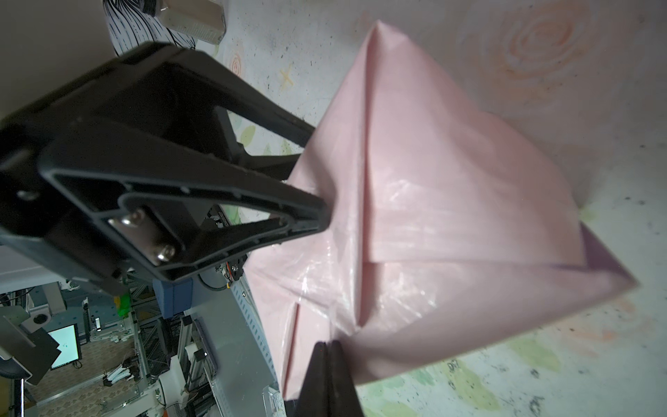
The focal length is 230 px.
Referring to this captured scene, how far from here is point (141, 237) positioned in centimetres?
8.6

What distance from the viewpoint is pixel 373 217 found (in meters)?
0.068

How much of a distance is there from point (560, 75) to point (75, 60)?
228 mm

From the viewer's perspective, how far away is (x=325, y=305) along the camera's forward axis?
8.8 cm

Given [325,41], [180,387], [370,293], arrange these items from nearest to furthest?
[370,293] < [325,41] < [180,387]

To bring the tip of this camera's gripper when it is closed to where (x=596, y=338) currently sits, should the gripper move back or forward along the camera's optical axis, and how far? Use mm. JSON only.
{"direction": "forward", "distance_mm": 40}

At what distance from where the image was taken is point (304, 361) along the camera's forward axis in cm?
10.6

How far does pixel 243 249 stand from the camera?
100mm

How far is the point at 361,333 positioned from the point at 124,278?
10.5 cm

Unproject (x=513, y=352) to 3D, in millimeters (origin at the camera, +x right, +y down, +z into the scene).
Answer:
(132, 87, 164)

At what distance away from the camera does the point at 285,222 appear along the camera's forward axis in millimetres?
89

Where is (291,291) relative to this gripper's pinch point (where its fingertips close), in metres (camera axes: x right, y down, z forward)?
(-0.015, -0.022, 0.007)

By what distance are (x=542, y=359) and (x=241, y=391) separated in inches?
23.45

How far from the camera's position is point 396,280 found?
6.7 centimetres

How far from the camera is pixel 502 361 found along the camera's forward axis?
16.9 centimetres

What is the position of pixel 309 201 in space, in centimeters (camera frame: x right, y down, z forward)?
(-0.6, -0.6, 8.2)

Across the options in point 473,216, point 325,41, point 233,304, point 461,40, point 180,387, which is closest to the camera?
point 473,216

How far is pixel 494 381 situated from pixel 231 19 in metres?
0.521

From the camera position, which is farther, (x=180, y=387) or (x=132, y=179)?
(x=180, y=387)

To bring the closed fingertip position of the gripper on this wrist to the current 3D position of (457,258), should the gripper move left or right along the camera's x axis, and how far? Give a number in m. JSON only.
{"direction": "right", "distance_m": 0.032}

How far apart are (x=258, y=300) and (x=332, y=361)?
6.5 cm

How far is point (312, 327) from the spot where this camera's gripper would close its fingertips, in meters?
0.011

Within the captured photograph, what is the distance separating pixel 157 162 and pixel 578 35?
0.208 meters

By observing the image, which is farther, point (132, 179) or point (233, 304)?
point (233, 304)

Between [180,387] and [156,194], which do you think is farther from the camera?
[180,387]

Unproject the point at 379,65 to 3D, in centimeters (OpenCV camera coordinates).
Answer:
(1.4, -3.8, 6.1)

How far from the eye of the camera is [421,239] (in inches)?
2.33
